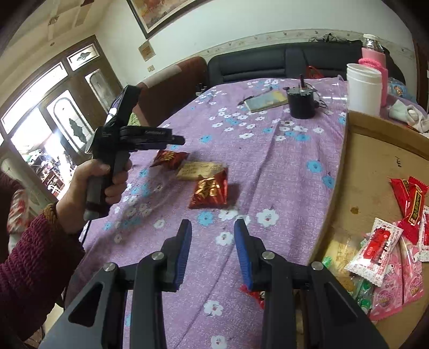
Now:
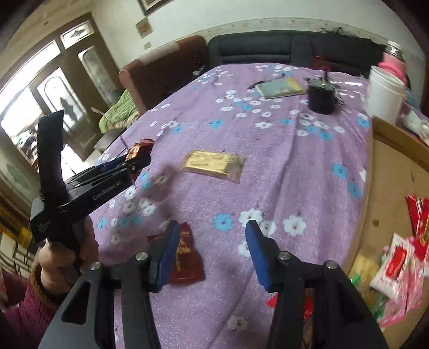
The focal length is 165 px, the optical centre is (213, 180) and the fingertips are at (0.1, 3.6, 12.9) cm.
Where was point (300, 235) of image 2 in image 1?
[272, 226]
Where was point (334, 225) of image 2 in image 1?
[307, 215]
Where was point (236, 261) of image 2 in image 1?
[213, 250]
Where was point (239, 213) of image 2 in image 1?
[219, 209]
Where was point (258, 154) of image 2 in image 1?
[239, 160]
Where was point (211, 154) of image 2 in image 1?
[199, 163]
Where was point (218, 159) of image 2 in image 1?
[204, 167]
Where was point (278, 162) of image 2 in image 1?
[255, 165]
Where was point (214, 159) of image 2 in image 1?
[201, 167]
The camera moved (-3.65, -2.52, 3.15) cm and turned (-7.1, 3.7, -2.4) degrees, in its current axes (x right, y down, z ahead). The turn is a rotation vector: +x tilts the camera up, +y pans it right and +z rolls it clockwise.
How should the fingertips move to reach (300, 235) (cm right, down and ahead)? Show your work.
Match in image 1: (272, 226)
Lens distortion: too large to triangulate
Depth by eye ≈ 14.5 cm
Right of the camera ≈ 8.9 cm
Down from the camera ≈ 5.6 cm
From the fingertips = (right, down, depth) - fingertips = (8.9, 5.6, 14.5) - (0.1, 3.6, 12.9) = (8.8, 2.0, 1.6) cm
Between the fingers? no
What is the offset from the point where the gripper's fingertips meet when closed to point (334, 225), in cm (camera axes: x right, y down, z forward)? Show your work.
Match in image 1: (307, 215)
Lens distortion: too large to triangulate
Depth by eye ≈ 13.6 cm
Right of the camera ≈ 12.9 cm
Down from the camera ≈ 4.7 cm
From the fingertips = (right, down, depth) - fingertips = (12.9, 4.7, 13.6) - (0.1, 3.6, 12.9) = (12.8, 1.1, 0.7) cm
Between the fingers? no
